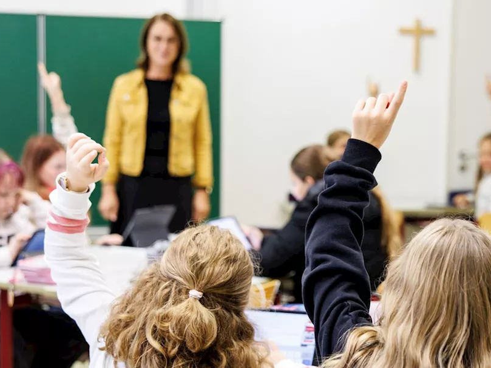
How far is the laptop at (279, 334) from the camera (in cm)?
178.0
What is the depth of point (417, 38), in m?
4.746
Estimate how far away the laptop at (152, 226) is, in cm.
299.4
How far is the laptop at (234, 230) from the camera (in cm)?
283.6
